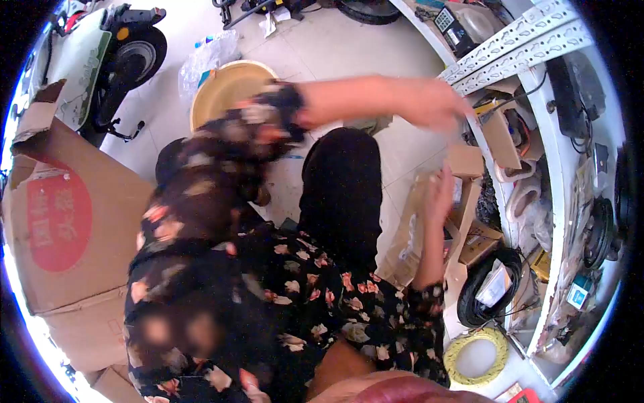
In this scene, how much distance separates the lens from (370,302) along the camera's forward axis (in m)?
0.257

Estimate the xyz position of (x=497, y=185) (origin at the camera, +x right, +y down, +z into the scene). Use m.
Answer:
(0.669, -0.035, 0.536)

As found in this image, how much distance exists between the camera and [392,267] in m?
0.740

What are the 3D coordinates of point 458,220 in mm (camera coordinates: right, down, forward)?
(500, 90, 594)

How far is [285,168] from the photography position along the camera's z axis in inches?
31.65

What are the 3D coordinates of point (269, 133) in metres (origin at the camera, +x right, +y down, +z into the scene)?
(-0.048, -0.064, 0.204)

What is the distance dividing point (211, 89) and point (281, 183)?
18.31 inches

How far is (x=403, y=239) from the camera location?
28.81 inches

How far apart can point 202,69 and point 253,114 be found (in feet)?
2.079

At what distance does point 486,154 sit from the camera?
52.5cm

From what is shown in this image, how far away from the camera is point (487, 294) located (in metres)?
0.513

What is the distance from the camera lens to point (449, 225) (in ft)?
1.978

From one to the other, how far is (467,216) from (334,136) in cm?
57.9

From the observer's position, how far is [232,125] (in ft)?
0.642

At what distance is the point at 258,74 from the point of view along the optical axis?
2.120ft
